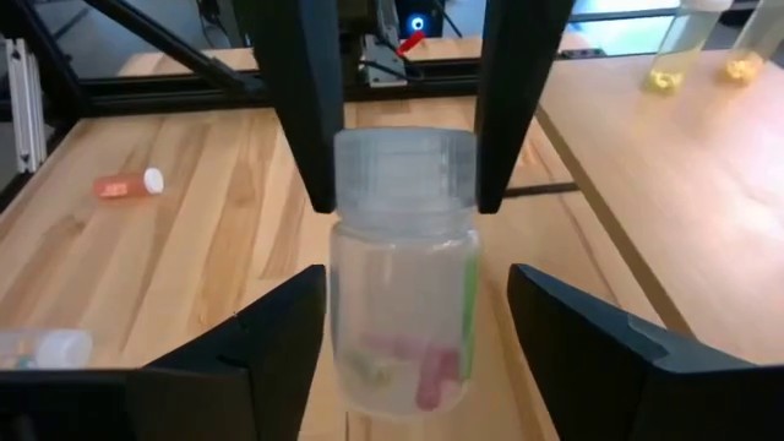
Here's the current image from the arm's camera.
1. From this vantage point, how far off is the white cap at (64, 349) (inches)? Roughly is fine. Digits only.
11
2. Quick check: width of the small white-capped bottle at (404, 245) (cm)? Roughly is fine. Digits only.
3
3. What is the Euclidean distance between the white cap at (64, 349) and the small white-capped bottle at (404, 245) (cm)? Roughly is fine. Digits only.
33
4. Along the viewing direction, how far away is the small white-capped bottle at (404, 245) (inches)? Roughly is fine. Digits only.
3
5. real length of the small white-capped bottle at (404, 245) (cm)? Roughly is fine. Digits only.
6
